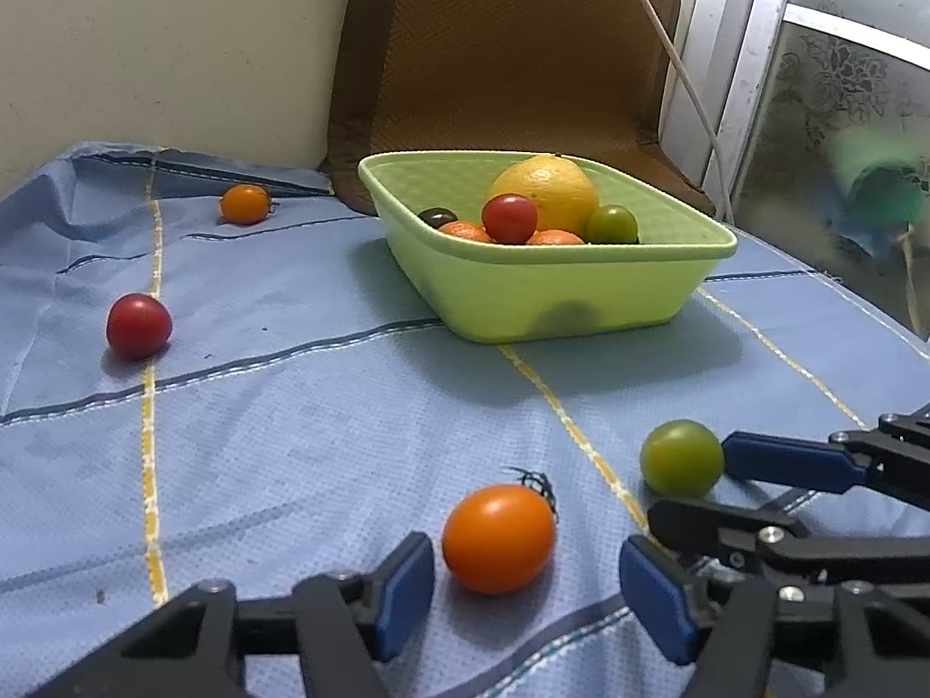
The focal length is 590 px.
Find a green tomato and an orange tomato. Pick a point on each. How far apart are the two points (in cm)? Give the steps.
Green tomato: at (683, 460), depth ≈ 19.2 cm
Orange tomato: at (500, 534), depth ≈ 14.8 cm
Gap in the image plane ≈ 6.1 cm
Depth gap = 19.2 − 14.8 = 4.4 cm
Straight-line distance = √(gap in the image plane² + depth gap²) = √(6.1² + 4.4²) = 7.5 cm
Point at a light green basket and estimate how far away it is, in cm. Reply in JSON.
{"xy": [491, 293], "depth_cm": 23.4}
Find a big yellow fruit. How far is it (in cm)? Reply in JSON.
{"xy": [561, 190], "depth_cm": 29.8}
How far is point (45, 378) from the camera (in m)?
0.19
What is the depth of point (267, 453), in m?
0.18
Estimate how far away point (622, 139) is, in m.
0.59
